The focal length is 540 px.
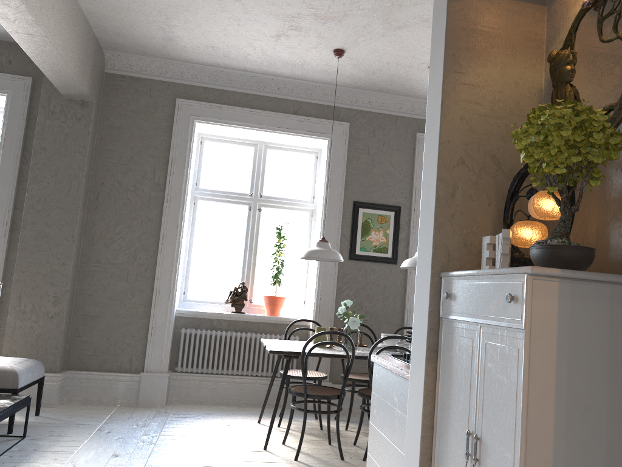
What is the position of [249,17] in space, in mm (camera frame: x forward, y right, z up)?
(4292, -677, 1718)

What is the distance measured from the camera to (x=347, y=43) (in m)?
4.59

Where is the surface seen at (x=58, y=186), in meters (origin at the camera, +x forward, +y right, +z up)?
(4.89, -2.51, 0.42)

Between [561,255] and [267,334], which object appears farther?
[267,334]

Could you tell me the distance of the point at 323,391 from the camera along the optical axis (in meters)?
4.07

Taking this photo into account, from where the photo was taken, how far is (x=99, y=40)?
4.93 metres

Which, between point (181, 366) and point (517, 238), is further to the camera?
point (181, 366)

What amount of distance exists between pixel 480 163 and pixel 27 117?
15.0 feet

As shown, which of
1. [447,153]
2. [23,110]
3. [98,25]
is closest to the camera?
[447,153]

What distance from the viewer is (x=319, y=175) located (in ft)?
19.5

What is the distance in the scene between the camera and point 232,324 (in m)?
5.47

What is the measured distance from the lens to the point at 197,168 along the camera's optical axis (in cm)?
572

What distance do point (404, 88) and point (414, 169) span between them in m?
0.85

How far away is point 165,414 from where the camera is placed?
479 cm

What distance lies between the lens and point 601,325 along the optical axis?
1541mm

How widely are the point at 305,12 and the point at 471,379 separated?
3268mm

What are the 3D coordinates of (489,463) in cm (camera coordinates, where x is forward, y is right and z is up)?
(163, 47, -69)

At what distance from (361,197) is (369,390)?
210 centimetres

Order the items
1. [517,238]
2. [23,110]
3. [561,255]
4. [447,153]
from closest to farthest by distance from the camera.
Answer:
[561,255], [517,238], [447,153], [23,110]

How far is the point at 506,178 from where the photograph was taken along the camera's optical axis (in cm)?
224

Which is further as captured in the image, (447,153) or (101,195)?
(101,195)

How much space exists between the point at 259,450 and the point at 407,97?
3.71 meters

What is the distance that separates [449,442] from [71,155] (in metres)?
4.37
